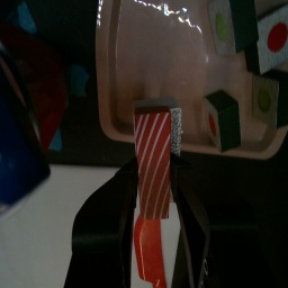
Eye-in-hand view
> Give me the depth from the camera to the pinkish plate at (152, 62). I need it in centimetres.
Estimated at 17.7 cm.
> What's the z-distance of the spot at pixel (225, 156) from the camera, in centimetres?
It's roughly 21.8 cm from the lens.
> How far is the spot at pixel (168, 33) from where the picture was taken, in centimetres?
The depth is 16.9 cm.
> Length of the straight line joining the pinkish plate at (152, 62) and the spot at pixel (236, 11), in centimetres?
About 7.7 cm, straight-line.
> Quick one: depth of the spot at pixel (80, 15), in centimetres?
Roughly 16.4 cm.
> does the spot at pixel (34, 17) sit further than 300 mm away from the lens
no
